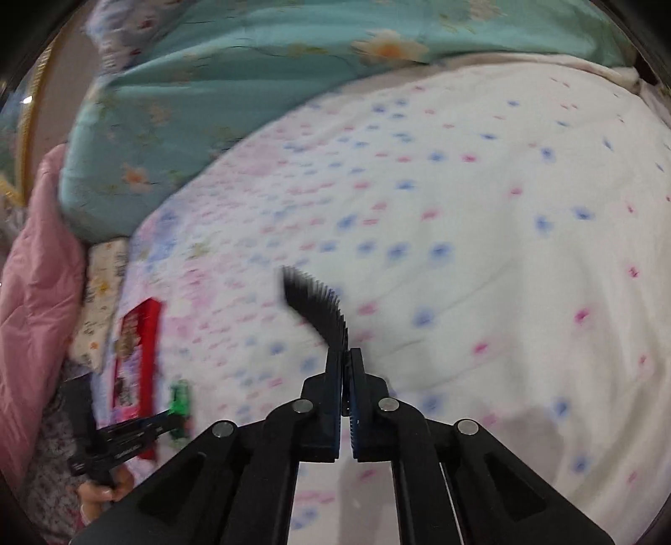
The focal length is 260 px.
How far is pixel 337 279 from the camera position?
0.676 feet

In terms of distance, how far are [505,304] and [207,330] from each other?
32.3 cm

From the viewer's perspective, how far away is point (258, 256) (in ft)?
0.963

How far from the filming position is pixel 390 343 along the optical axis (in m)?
0.160

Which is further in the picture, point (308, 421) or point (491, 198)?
point (491, 198)

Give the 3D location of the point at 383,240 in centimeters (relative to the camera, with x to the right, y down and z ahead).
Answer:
(3.3, -3.6, 19.5)

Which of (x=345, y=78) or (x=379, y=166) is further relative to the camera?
(x=345, y=78)

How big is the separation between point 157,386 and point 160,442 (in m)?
0.095

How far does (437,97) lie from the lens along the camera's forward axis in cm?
23.5

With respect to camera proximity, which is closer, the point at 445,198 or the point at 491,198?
the point at 491,198

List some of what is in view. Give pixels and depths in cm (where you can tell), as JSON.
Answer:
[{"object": "pink quilt", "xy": [38, 273]}, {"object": "black comb", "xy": [317, 304]}, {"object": "teal quilt", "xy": [210, 105], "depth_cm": 31.2}]

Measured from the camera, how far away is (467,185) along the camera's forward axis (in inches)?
6.71

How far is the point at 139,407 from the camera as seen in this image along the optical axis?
284 millimetres

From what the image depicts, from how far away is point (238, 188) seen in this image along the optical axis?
387 mm

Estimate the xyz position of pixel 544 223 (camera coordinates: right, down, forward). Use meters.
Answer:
(0.133, -0.042, 0.127)

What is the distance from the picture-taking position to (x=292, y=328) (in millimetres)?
213

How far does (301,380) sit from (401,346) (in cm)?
8.1

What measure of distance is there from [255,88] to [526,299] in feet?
1.434
